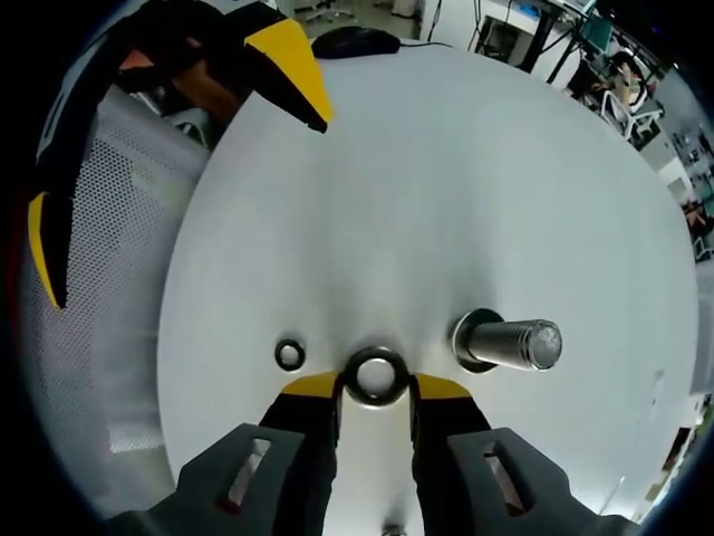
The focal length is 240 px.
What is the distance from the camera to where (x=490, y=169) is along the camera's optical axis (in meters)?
0.148

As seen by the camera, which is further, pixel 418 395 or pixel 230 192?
pixel 230 192

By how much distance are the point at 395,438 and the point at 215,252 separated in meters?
0.162

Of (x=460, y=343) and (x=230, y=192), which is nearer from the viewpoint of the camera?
(x=460, y=343)

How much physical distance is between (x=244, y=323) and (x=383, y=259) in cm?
9.1

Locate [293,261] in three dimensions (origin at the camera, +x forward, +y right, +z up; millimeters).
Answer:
(134, -42, 6)

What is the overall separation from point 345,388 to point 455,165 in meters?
0.160

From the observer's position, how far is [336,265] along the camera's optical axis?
0.133m

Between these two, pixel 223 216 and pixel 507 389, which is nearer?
pixel 507 389

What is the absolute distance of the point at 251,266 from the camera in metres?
0.135

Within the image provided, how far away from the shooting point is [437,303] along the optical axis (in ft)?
0.417

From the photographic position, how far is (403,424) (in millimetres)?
111

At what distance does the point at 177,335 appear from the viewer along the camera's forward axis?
0.125 m

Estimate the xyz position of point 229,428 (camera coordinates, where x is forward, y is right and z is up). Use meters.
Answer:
(0.110, -0.089, -0.101)

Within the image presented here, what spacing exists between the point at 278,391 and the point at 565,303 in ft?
0.649

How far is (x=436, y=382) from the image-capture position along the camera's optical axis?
0.292 feet

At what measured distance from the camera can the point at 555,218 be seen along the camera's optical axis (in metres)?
0.139

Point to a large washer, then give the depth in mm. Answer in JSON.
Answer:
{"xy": [374, 377], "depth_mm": 118}
